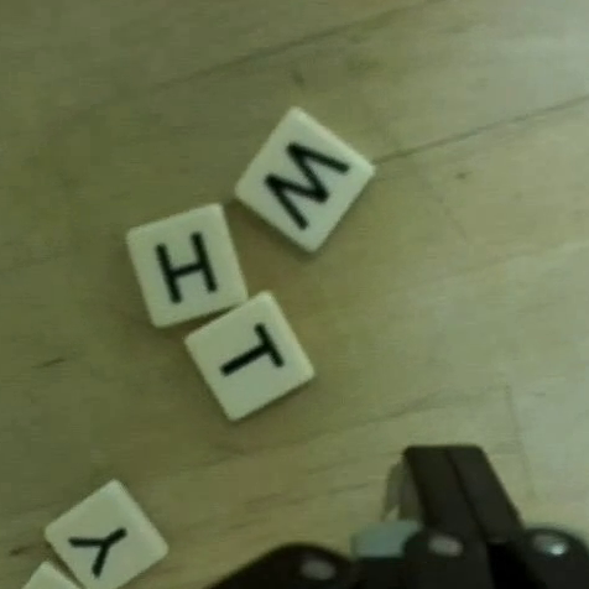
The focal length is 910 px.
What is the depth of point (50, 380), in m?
0.180
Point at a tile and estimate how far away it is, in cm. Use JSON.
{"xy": [303, 180], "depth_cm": 16.2}
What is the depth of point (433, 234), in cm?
16.6
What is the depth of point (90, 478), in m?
0.184
